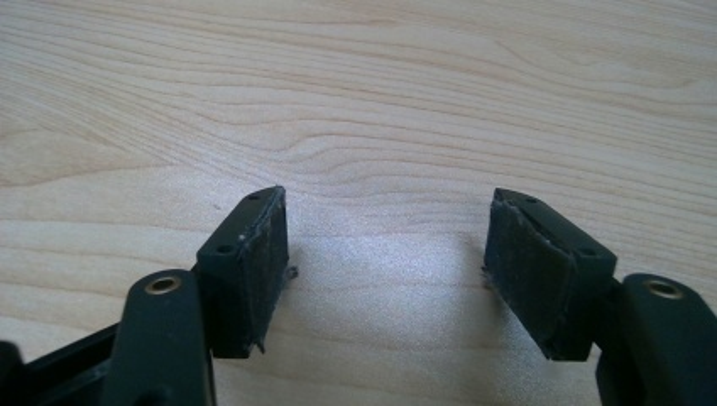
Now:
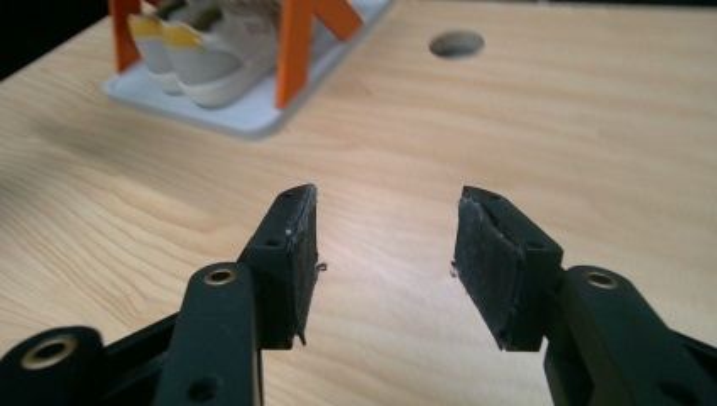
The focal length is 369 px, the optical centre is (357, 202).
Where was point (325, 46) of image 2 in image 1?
out of view
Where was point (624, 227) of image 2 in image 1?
[538, 66]
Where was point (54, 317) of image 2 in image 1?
out of view
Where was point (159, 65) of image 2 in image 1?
out of view
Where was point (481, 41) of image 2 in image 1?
out of view
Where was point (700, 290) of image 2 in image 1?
[627, 131]
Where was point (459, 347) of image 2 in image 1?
[321, 243]
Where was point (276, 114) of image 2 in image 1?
out of view
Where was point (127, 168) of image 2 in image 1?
out of view
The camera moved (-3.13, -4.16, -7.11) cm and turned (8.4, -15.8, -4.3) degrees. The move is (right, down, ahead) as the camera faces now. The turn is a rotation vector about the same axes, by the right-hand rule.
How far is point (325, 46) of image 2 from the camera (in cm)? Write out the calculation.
Match in image 1: out of view, so can't triangulate
Depth ≈ 35.9 cm
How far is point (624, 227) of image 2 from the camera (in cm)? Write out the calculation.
Match in image 1: (538, 66)
Lens distortion: small
With the camera's turn undone = (538, 66) rotated by (-8.4, 15.8, 4.3) degrees = (686, 124)
Disparity in y = 124 - 227 = -103 px
Pixels from centre = 124 - 202 = -78 px
Depth = (focal length · move down - pixels from centre · move ahead) / disparity = (369 · (-4.16) - (-78) · (-7.11)) / (-103) = (-1535.04 - 554.58) / (-103) = -2089.62 / (-103) = 20.3 cm
